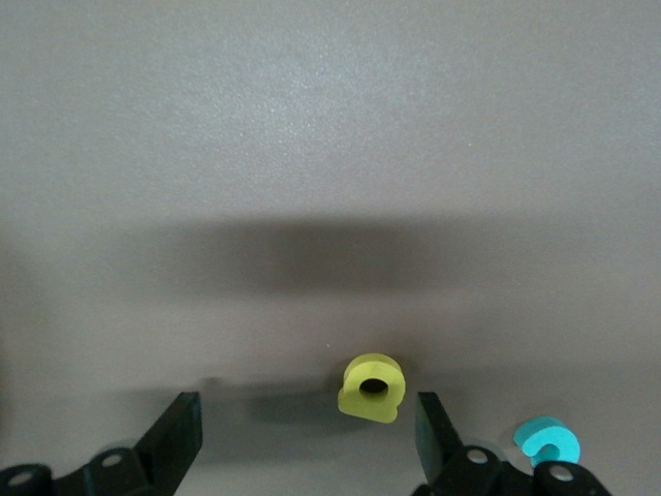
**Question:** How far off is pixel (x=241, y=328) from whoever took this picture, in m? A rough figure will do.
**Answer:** Approx. 0.16 meters

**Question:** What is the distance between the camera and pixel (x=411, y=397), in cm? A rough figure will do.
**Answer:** Approx. 16 centimeters

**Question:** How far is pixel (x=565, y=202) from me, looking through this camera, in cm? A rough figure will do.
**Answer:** Approx. 15 centimeters

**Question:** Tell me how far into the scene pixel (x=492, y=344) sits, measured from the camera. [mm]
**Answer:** Approx. 161 millimeters

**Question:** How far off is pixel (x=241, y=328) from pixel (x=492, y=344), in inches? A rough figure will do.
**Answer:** Approx. 4 inches

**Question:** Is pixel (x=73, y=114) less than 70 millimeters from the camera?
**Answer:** No

